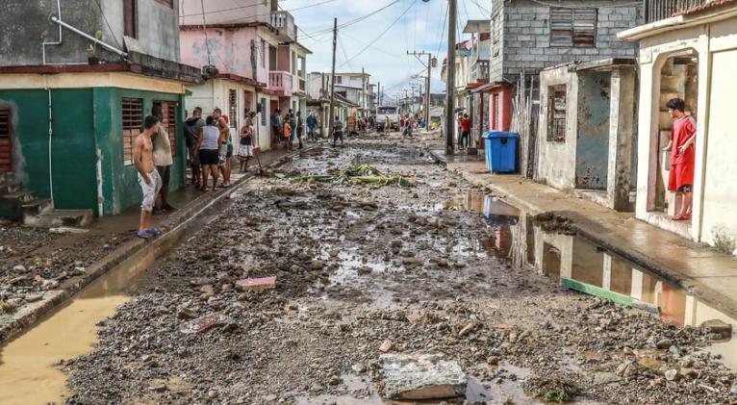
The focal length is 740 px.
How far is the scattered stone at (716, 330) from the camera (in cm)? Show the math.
Edge pixels: (701, 323), (732, 334)
Real size ≈ 27.9 cm
Apparent size = sqrt((732 - 701)^2 + (334 - 323)^2) = 33 px
Depth = focal length * real size / apparent size = 740 * 27.9 / 33 = 625.6 cm
